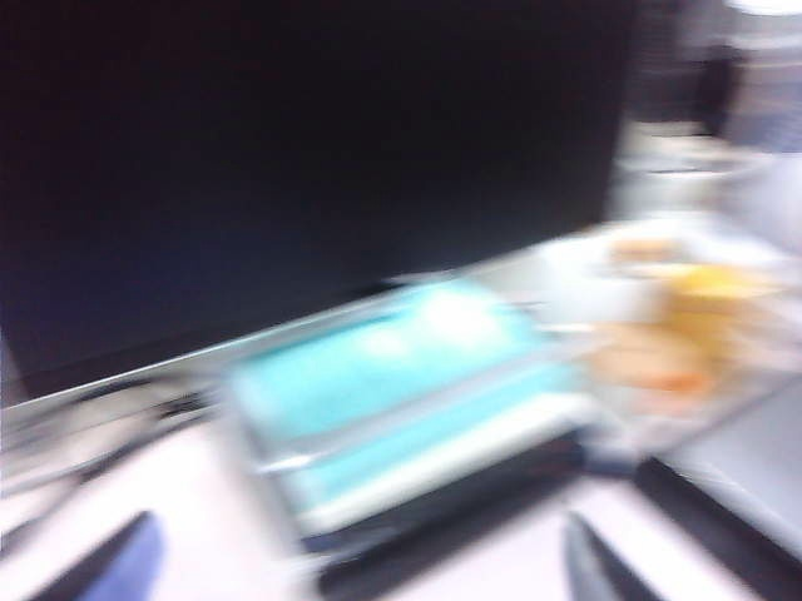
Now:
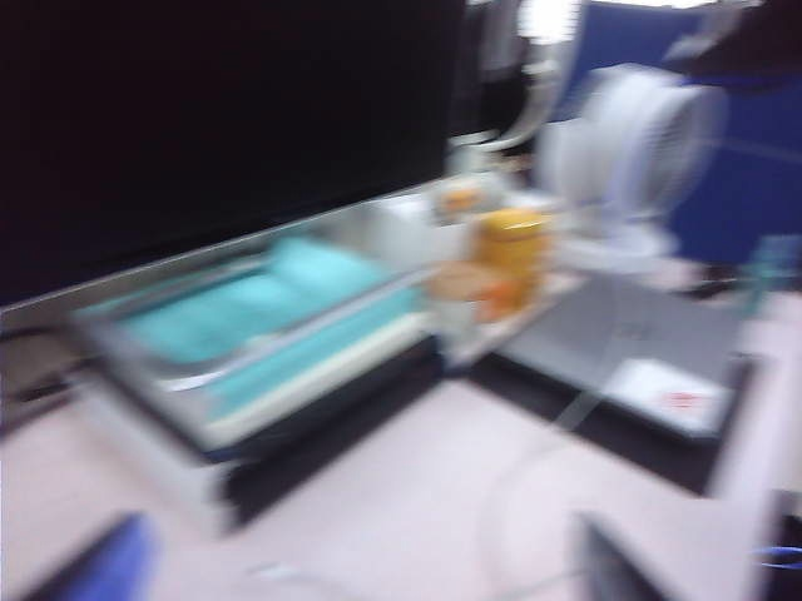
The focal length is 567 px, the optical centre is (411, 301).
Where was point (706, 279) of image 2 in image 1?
out of view
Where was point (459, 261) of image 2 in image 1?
[637, 324]
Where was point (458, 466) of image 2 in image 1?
out of view
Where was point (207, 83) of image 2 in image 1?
[325, 144]
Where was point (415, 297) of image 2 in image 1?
[564, 376]
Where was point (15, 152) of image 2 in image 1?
[97, 233]
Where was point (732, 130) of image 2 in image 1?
out of view
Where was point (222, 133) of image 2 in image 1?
[341, 197]
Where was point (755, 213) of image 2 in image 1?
out of view
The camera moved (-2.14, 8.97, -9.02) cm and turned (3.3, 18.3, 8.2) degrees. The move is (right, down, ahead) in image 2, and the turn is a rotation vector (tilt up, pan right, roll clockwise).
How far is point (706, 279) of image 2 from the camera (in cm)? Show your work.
In image 1: out of view, so can't triangulate
Depth ≈ 88.1 cm
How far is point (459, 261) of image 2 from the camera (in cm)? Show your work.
In image 1: (637, 324)
Lens distortion: small
Without the rotation = (637, 324) rotated by (-3.3, -18.3, -8.2) degrees = (449, 336)
Parallax in y = 336 − 261 = 75 px
Pixels from centre = 336 − 301 = 35 px
Depth = (focal length × move down − pixels from centre × move ahead) / parallax = (567 × 8.97 − 35 × (-9.02)) / 75 = (5085.99 − (-315.7)) / 75 = 5401.69 / 75 = 72.0 cm
